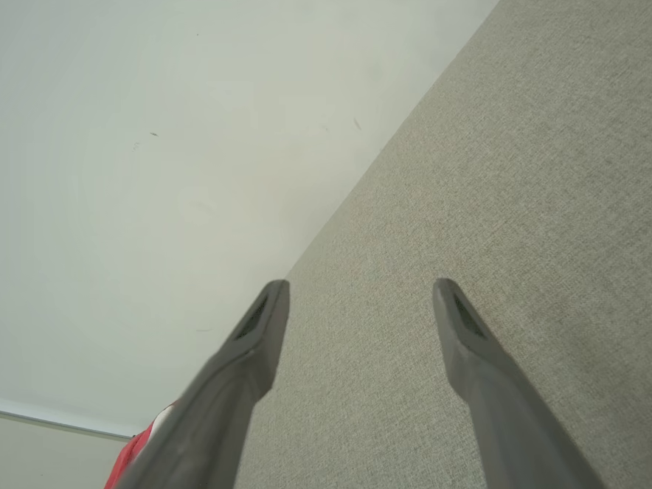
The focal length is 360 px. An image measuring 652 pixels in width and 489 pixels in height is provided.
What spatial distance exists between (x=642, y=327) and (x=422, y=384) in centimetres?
10.6

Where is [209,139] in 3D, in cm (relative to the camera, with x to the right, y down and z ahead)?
(-17.1, -15.5, 55.9)

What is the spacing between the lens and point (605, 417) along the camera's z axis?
0.371 ft

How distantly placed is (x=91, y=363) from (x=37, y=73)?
634mm

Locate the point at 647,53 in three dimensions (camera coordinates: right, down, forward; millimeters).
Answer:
(149, -90, 148)

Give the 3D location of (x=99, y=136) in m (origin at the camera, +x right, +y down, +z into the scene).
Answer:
(-0.327, -0.157, 0.561)

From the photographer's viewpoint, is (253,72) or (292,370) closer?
(292,370)

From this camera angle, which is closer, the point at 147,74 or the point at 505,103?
the point at 505,103

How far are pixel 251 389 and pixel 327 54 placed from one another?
19.43 inches

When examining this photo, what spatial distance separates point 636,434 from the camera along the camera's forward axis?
10.4cm

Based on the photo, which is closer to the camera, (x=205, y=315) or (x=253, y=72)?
(x=253, y=72)

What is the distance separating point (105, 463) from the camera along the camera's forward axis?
0.968 meters

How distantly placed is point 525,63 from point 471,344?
22.7 cm

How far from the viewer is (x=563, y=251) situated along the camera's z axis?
0.482 feet

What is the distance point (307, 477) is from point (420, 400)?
11.3 cm

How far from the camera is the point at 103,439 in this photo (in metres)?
1.005

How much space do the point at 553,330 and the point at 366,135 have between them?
45.9 centimetres

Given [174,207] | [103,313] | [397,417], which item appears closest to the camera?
[397,417]

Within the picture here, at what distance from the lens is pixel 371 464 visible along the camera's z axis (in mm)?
197

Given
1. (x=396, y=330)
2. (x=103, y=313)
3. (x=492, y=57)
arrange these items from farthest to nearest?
(x=103, y=313), (x=492, y=57), (x=396, y=330)

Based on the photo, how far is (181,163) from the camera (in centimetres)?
58.3

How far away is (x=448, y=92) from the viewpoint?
309 mm

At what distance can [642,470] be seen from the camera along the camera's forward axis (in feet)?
0.327
